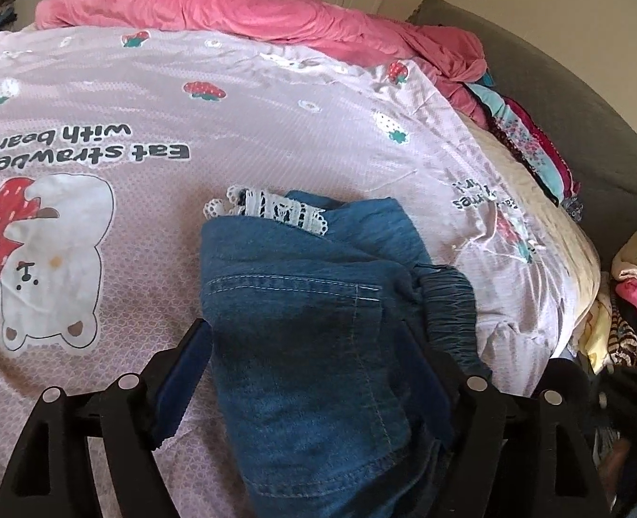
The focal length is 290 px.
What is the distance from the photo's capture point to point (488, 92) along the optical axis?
3.154 feet

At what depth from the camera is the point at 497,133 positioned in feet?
3.185

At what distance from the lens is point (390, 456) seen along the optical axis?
0.106m

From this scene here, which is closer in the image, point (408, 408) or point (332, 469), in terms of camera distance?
point (332, 469)

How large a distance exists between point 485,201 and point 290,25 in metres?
0.652

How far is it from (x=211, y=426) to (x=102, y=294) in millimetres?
94

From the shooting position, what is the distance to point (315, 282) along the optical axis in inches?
5.41

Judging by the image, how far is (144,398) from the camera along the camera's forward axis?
0.214 ft

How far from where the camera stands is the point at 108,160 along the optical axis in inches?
7.40

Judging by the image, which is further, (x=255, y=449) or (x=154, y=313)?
(x=154, y=313)

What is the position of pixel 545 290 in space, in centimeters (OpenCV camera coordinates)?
(31.8, 4.6, 31.6)

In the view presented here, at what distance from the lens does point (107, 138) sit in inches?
7.79

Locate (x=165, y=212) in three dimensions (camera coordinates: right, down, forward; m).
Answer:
(-0.109, -0.033, 0.187)

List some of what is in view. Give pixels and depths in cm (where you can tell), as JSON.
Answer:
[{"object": "grey headboard", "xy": [587, 104]}, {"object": "pink strawberry-and-bear bedspread", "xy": [112, 194], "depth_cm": 17.5}, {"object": "crumpled pink blanket", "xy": [254, 9], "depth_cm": 53.6}, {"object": "folded blue denim pants", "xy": [302, 289], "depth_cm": 13.4}]

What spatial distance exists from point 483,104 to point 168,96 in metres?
1.216

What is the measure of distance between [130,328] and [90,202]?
107mm

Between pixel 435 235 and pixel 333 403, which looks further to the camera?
pixel 435 235

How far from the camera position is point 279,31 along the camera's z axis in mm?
591
